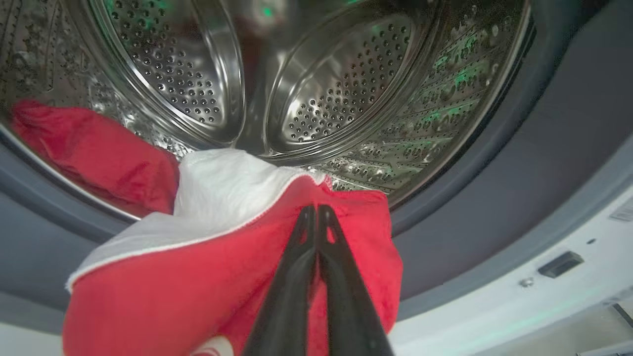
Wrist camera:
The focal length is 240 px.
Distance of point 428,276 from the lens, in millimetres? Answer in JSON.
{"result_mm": 176}
